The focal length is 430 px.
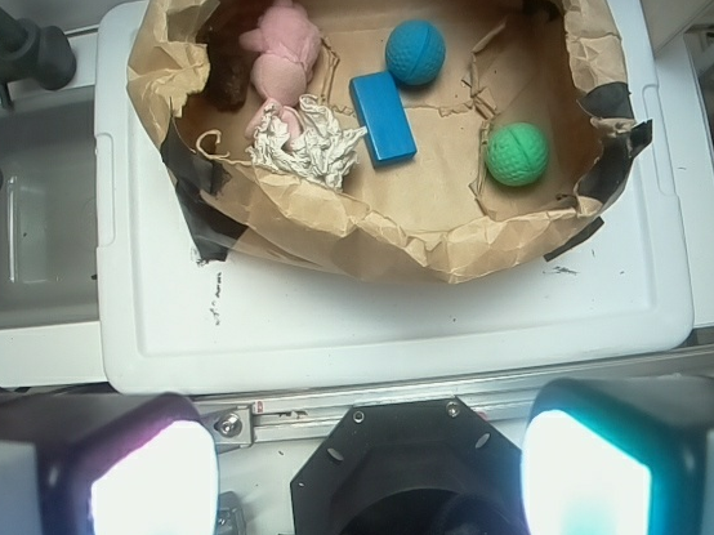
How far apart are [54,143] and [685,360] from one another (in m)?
0.508

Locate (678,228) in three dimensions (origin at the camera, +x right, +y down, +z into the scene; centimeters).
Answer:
(22.8, -2.7, 28.8)

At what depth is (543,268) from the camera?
0.288 m

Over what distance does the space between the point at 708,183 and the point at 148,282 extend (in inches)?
16.11

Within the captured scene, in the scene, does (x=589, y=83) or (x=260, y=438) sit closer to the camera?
(x=589, y=83)

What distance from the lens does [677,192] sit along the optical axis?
0.962 ft

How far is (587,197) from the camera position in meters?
0.183

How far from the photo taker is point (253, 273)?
0.950 ft

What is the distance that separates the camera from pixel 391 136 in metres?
0.283

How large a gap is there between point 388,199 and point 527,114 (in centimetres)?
11.4

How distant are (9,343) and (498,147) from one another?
0.386 meters

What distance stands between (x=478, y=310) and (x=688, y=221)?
169 mm

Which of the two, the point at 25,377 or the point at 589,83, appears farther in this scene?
the point at 25,377

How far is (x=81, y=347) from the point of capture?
0.997 ft

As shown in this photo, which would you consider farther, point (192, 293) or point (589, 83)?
point (192, 293)

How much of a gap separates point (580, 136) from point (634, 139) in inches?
2.88

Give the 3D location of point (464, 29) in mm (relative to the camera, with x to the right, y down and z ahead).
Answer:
(78, -172, 300)

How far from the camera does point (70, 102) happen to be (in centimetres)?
32.1

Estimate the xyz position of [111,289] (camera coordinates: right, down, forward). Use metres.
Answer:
(-0.172, 0.015, 0.290)

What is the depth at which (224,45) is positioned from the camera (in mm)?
281

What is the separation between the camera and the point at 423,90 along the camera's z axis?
0.299 m
